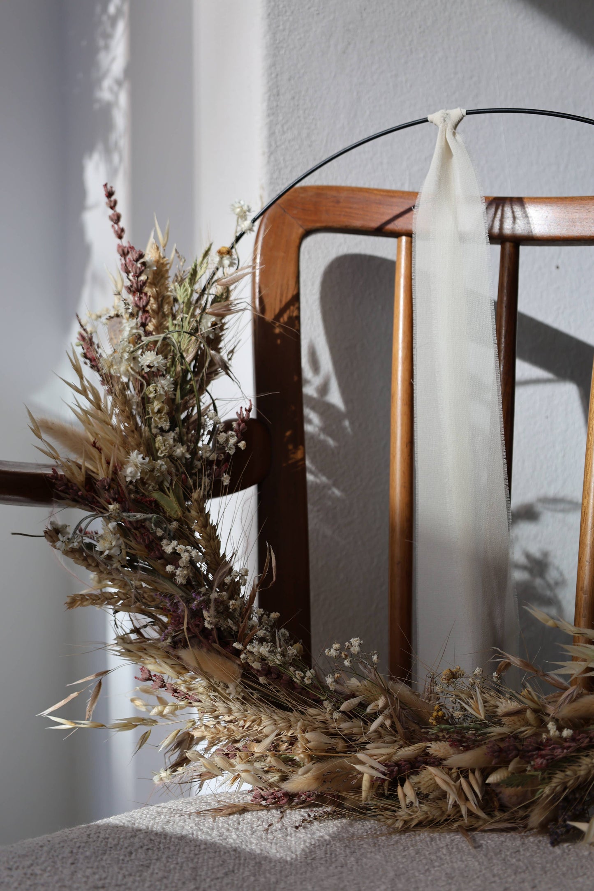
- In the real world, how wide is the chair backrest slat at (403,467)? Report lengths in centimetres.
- 1.4 cm
